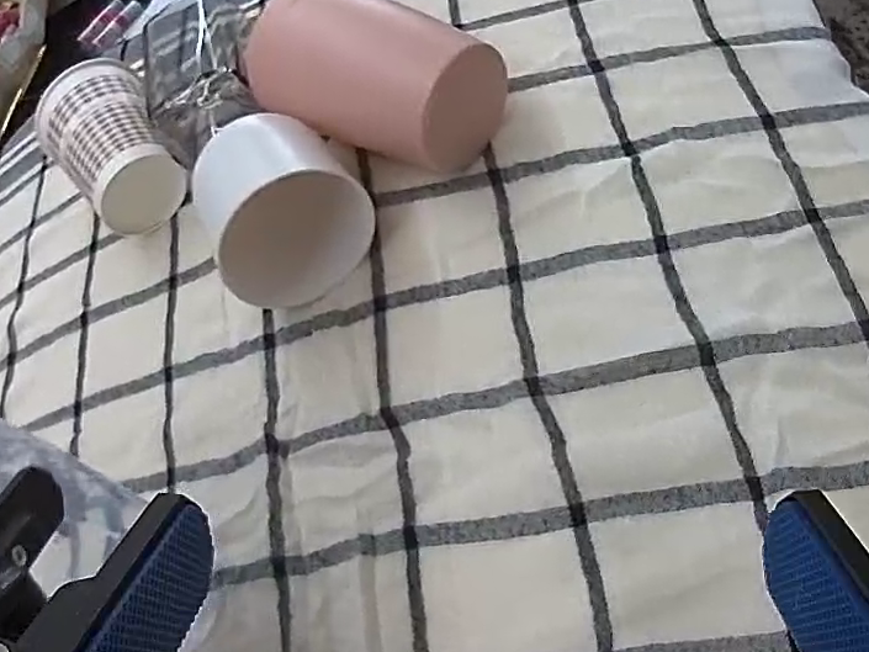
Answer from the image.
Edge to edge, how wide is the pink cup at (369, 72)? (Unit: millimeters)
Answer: 63 millimeters
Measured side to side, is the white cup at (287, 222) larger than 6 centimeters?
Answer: yes
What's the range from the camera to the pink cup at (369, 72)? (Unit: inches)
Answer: 11.7 inches
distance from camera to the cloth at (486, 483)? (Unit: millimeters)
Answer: 256 millimeters
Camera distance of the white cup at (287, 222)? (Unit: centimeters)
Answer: 28.9 centimeters
